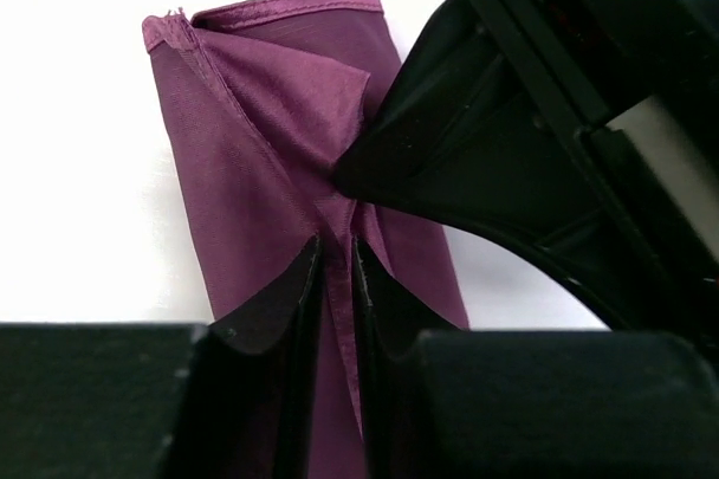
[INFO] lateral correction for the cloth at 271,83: Left
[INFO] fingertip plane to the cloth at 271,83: 4.7 cm
